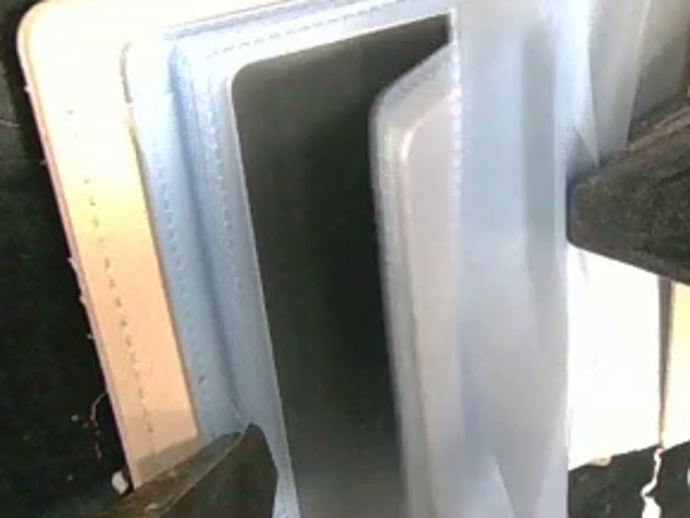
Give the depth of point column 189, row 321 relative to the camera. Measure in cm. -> 15
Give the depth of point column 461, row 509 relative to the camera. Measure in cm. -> 17
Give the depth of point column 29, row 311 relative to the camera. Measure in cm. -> 15
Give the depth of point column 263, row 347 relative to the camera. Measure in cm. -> 15
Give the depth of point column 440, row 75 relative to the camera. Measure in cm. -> 14
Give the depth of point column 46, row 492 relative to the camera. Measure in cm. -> 16
